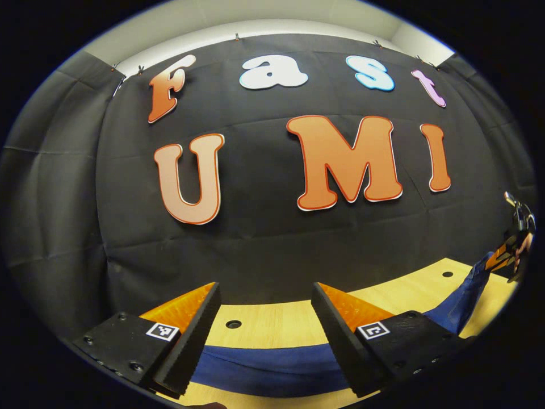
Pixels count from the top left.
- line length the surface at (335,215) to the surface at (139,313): 87 centimetres
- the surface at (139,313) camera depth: 45 centimetres
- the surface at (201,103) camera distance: 50 centimetres
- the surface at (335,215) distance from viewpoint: 49 centimetres
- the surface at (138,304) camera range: 46 centimetres
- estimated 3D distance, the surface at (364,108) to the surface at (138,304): 118 centimetres
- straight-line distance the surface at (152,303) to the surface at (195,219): 47 centimetres
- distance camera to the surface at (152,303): 50 centimetres
